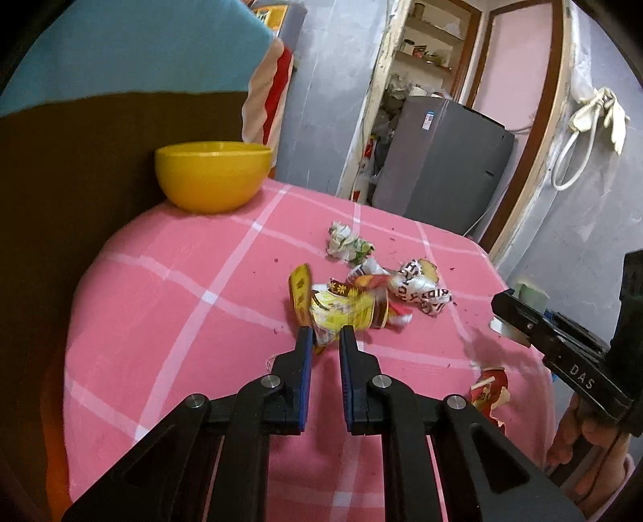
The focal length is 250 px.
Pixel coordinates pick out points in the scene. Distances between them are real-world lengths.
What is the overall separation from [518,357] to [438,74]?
7.085 feet

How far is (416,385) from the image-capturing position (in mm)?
141

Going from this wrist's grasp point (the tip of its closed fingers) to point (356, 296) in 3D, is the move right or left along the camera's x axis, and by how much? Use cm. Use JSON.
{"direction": "right", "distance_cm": 1.8}

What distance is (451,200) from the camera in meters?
1.087

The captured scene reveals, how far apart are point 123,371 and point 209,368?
5.2 centimetres

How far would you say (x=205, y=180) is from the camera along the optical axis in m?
0.193

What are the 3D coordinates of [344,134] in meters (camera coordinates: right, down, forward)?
(0.060, -0.382, 0.618)

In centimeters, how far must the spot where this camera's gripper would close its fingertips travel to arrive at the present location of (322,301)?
1.8

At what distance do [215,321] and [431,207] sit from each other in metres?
1.195

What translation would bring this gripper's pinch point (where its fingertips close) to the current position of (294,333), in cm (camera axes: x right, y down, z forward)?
(-1.8, 0.5, 2.4)

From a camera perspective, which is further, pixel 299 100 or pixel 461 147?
pixel 461 147

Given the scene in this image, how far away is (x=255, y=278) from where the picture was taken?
18.4cm

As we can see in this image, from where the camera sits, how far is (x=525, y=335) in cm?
13.1

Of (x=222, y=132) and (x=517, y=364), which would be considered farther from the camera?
(x=222, y=132)

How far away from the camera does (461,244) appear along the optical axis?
0.346 meters

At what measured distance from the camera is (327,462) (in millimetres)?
96

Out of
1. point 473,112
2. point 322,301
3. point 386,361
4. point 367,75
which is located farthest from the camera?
point 473,112

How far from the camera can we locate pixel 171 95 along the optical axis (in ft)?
0.494

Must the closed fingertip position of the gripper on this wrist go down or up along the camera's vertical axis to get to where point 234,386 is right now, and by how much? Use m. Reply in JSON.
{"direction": "down", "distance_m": 0.027}

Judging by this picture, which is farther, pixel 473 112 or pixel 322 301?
pixel 473 112

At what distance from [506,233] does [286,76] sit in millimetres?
956

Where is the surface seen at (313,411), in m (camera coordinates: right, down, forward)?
(-0.005, 0.075, 0.116)

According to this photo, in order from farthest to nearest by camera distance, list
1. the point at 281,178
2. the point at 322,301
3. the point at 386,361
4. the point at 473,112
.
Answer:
1. the point at 473,112
2. the point at 281,178
3. the point at 386,361
4. the point at 322,301

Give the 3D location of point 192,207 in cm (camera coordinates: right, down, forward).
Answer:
(-12.9, -6.2, 21.5)

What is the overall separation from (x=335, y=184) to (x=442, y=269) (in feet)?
1.704

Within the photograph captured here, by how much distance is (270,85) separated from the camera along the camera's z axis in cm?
34.9

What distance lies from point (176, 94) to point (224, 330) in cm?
21.8
